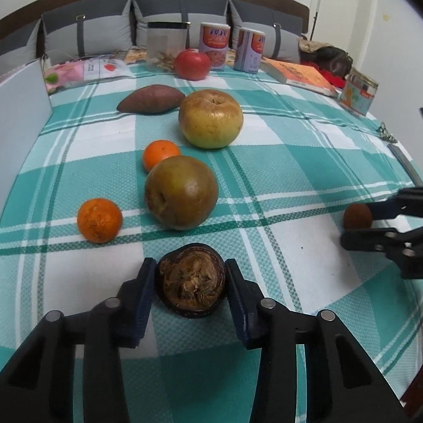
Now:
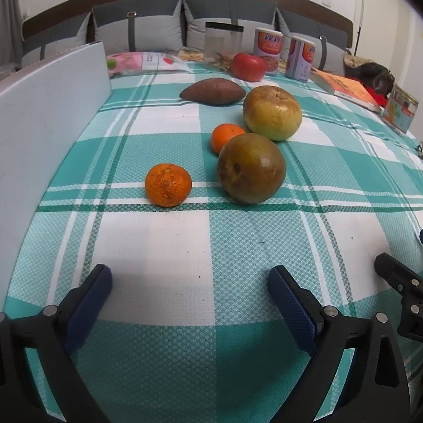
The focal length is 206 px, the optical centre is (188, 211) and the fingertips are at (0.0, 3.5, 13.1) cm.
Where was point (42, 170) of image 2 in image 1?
out of view
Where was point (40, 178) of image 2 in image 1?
out of view
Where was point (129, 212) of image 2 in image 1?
[69, 250]
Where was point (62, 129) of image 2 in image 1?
[2, 166]
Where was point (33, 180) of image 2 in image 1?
out of view
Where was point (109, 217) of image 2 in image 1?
[52, 258]
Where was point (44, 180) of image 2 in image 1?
out of view
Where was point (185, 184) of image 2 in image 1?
[114, 220]
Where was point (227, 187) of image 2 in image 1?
[157, 217]
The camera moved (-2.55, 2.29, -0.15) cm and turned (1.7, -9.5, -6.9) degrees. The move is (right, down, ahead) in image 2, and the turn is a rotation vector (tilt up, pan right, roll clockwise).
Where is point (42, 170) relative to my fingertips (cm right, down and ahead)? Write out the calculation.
Same point in image 1: out of view, so can't triangulate
Depth ≈ 15.0 cm
Right of the camera ≈ -13.4 cm
Down from the camera ≈ -3.7 cm
From the fingertips = (right, down, depth) - fingertips = (-13.4, -3.7, 15.0) - (0.0, 3.5, 13.1) = (-13.4, -7.2, 1.9) cm
Between the fingers? no
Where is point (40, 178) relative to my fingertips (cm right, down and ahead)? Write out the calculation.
Same point in image 1: out of view, so can't triangulate
Depth ≈ 14.9 cm
Right of the camera ≈ -13.4 cm
Down from the camera ≈ -3.0 cm
From the fingertips = (right, down, depth) - fingertips = (-13.4, -3.0, 14.9) - (0.0, 3.5, 13.1) = (-13.4, -6.5, 1.8) cm
Between the fingers? no
